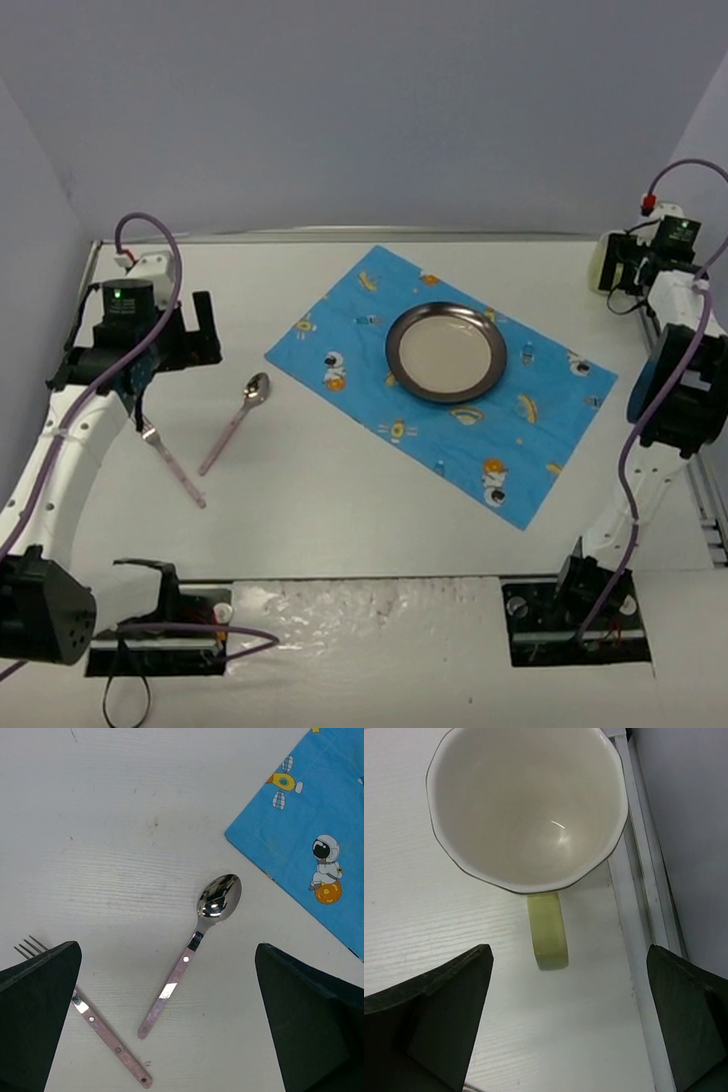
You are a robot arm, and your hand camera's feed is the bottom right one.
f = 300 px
<question>Figure out whether the spot at 468,1017 or the spot at 417,777 is nearer the camera.</question>
<answer>The spot at 468,1017, I think.</answer>
<question>Figure out whether the spot at 502,1036 or the spot at 464,817 is nearer the camera.</question>
<answer>The spot at 464,817, I think.</answer>
<question>Figure out whether the spot at 705,1047 or the spot at 659,1035 is nearer the camera.</question>
<answer>The spot at 705,1047, I think.</answer>
<question>How far away from the viewer does the spot at 419,774 sit?</question>
<answer>Roughly 241 mm.</answer>
